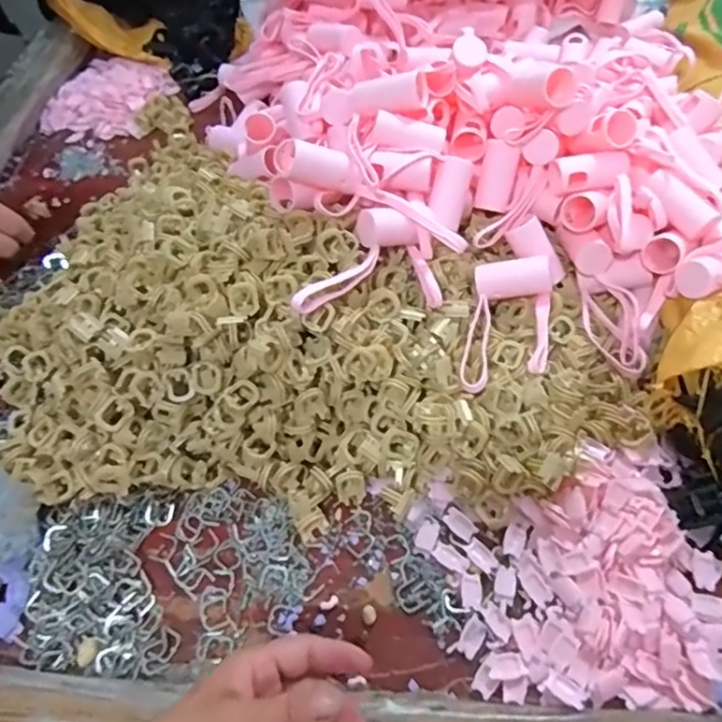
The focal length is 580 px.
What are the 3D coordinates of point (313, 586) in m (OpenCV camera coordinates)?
(-0.032, 0.154, 0.417)

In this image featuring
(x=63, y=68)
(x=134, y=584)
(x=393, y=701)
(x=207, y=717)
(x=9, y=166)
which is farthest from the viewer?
(x=63, y=68)

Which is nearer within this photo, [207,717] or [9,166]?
[207,717]

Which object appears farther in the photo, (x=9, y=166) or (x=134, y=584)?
(x=9, y=166)

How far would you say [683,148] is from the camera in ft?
1.515

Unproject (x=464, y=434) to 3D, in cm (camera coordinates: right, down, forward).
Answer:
(7.7, 5.3, 43.3)

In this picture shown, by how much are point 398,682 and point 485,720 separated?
0.057m

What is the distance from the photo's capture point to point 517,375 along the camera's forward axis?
0.453 meters

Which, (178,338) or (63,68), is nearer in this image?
(178,338)

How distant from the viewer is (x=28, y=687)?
384 mm

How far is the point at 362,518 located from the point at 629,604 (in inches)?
7.33

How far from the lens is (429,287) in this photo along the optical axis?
1.574 ft

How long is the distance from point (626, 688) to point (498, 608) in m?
0.084

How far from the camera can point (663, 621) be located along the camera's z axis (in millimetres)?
376

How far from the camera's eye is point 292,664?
0.331 meters

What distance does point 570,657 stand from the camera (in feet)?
1.237

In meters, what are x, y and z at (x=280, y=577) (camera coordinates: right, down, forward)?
(-0.056, 0.149, 0.421)

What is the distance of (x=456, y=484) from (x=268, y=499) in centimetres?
14.3

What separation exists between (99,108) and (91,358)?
1.432ft

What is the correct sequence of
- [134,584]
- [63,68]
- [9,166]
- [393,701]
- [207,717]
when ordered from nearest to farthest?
[207,717] → [393,701] → [134,584] → [9,166] → [63,68]

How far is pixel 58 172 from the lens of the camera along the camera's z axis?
2.282 ft

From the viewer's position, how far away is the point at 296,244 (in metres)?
0.468

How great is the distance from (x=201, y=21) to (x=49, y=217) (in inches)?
13.21
